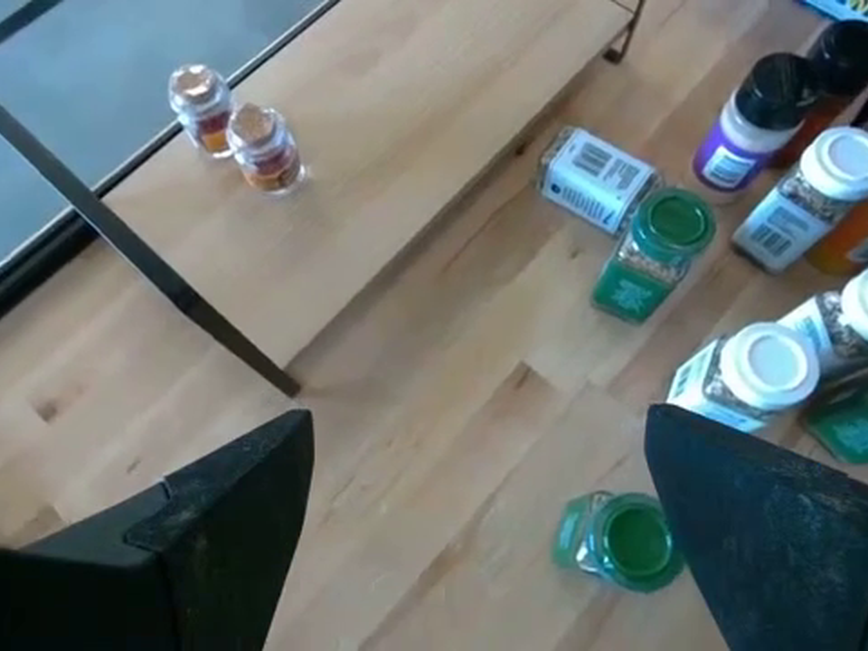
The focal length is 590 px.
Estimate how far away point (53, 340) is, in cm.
44.5
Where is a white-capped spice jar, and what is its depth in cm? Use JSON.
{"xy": [859, 322], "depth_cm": 31.2}
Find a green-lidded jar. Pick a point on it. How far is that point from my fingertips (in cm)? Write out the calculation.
Where the fingertips would meet: at (474, 432), depth: about 11.0 cm
Green-lidded jar: at (666, 237), depth: about 33.2 cm
Forward = object depth - fingertip depth = 33.2 - 11.0 = 22.2 cm
Right of the fingertips: about 13.0 cm
Down from the fingertips: about -7.2 cm
Distance = sqrt(forward^2 + right^2 + down^2) = sqrt(22.2^2 + 13.0^2 + (-7.2)^2) = 26.7 cm
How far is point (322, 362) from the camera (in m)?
0.429
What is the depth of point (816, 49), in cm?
37.8
